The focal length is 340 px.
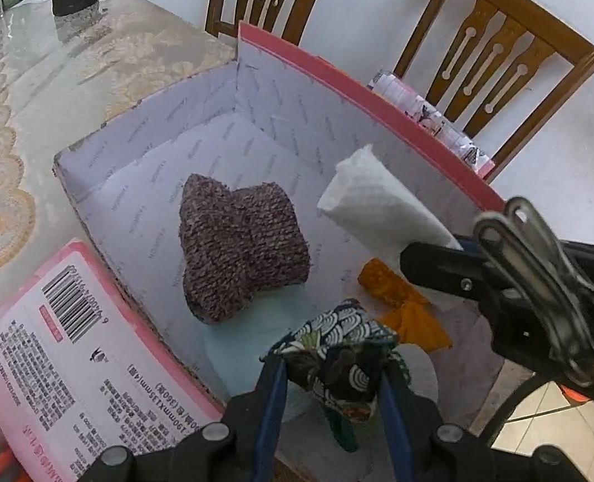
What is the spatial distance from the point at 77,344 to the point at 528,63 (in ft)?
2.797

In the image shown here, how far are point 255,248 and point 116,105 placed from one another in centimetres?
24.6

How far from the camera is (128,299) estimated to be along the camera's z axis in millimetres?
141

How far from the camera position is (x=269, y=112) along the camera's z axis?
0.266m

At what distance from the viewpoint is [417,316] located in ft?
0.618

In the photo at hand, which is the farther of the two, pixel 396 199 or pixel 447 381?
pixel 447 381

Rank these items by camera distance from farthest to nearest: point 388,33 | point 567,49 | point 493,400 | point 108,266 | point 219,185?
point 388,33 > point 567,49 > point 493,400 > point 219,185 > point 108,266

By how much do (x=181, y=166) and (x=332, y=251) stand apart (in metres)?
0.132

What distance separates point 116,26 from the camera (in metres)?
0.381

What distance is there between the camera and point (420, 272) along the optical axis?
0.442ft

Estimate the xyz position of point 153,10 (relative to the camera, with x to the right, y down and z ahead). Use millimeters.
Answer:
(-233, -371, 417)

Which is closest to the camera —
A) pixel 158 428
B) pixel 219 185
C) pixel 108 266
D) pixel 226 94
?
pixel 158 428

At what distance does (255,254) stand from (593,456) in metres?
1.727

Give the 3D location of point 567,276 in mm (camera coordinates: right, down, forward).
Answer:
(61, 6, 59)

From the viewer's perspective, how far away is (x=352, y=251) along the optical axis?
0.760 ft

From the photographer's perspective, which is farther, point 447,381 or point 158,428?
point 447,381

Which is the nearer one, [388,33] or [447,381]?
[447,381]

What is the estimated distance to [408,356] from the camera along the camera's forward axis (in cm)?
15.5

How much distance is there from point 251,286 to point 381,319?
0.089 m

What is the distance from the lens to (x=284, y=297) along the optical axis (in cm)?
17.9

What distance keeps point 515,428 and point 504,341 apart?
1234 mm

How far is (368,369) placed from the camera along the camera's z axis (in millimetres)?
109

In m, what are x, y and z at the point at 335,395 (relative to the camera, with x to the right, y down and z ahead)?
(0.013, 0.055, 0.112)
